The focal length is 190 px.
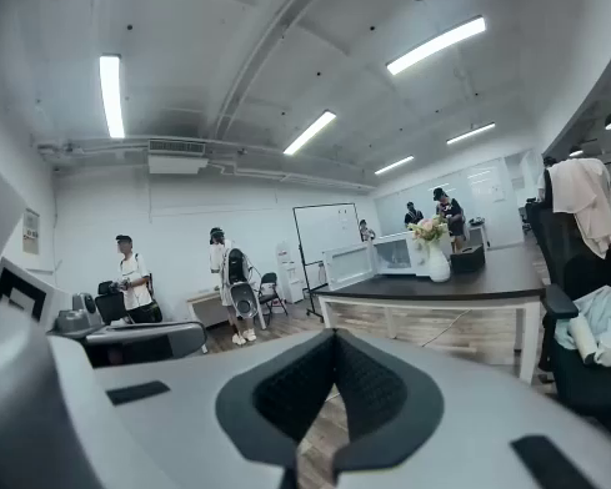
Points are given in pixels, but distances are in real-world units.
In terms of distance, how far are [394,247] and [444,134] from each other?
18.125 feet

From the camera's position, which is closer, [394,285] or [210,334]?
[394,285]

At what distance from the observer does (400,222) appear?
563.8cm

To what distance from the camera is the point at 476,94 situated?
2.56 metres

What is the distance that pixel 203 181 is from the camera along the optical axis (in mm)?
3690

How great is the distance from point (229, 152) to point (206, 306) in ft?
9.32

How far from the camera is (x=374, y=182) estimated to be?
6.10m

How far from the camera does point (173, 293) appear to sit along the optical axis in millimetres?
3104

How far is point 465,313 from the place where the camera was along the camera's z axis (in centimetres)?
158.8

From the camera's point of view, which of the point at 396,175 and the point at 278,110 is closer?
the point at 278,110

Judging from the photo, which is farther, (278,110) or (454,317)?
(278,110)

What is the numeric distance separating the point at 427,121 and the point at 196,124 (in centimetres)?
536.4

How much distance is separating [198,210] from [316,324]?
3.09 metres

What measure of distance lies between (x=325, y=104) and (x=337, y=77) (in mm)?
682

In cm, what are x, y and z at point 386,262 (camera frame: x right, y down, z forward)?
(53.7, 12.5, 117.8)

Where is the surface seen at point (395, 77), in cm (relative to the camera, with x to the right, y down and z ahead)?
(153.0, -307.6, 248.7)

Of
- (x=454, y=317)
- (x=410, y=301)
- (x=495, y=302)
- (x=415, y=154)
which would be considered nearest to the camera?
(x=495, y=302)

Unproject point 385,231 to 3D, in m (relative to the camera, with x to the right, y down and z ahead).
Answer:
(2.712, -0.443, 6.034)

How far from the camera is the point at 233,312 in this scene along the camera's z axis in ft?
8.40

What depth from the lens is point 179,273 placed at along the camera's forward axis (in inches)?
126.56

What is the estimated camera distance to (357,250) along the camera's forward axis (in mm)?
1214

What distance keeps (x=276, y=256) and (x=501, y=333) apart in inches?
157.76

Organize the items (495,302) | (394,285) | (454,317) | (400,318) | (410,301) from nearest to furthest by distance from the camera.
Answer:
(495,302), (410,301), (394,285), (454,317), (400,318)
